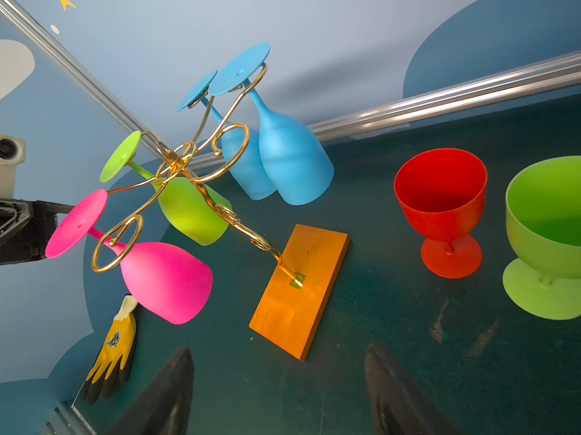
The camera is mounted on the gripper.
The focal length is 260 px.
**Please say if the red cup at (441, 179) is on the left or right of the tool. Reply in plain English.**
Horizontally, the red cup at (441, 179) is offset from the gripper to the right.

**Along the approach vector, what's the offset from the TCP to the red cup at (441, 179)? Reply in plain English.**
To be level with the red cup at (441, 179), the gripper must still advance 24.0 centimeters.

